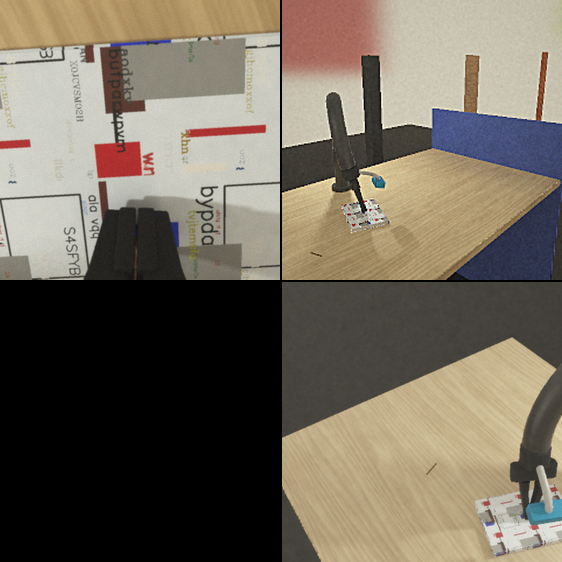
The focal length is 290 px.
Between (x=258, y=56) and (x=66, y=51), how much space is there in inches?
2.36

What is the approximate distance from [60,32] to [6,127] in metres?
0.04

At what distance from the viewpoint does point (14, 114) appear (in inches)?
3.80

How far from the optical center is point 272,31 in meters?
0.10

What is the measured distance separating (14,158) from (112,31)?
5.5 cm

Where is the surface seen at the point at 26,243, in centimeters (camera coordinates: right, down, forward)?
(-4.1, 3.8, 10.7)

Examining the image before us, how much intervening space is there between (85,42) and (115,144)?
0.04m

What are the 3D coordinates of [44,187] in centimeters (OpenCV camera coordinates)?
(-3.3, 1.7, 10.2)

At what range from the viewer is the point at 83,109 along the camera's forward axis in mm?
96

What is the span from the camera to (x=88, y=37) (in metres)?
0.10

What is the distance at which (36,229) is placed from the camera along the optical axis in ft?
0.35

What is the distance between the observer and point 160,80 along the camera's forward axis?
94mm

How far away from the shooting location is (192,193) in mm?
103

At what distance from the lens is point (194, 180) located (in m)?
0.10

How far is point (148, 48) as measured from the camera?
9.2 cm

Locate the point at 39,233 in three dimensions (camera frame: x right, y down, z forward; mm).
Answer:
(-36, 34, 106)
